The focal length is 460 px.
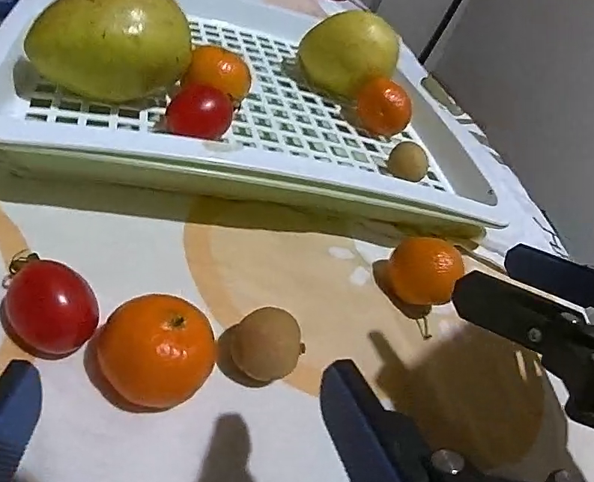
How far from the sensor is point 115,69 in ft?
0.63

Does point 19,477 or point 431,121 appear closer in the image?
point 19,477

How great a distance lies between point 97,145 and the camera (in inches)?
6.16

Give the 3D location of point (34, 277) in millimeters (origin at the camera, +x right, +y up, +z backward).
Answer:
(-81, -12, -126)

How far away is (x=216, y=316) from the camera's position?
178mm

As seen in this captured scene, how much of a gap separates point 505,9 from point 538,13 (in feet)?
0.70

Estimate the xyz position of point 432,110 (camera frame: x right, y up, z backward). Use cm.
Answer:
(11.1, 10.1, -34.5)

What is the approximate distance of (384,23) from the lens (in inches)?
12.23

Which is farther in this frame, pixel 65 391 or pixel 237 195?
pixel 237 195

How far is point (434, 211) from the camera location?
23.3cm

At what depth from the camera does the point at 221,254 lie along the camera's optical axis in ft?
0.66

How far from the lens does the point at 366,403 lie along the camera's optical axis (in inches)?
3.84

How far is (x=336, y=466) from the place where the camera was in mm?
155

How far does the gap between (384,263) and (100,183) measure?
5.80 inches

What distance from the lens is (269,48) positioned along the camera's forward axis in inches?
14.11

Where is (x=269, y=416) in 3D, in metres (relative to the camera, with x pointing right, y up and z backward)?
(-0.008, -0.063, -0.157)

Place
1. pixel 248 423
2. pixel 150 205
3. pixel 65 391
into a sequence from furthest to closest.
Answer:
pixel 150 205 > pixel 248 423 > pixel 65 391

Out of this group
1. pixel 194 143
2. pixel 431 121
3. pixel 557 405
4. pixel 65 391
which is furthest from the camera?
pixel 431 121

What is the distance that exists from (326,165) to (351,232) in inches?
2.06

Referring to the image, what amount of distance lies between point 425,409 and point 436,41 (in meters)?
2.29

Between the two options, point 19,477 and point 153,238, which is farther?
point 153,238

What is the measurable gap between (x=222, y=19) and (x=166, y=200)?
0.23 metres

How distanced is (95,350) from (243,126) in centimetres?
15.5
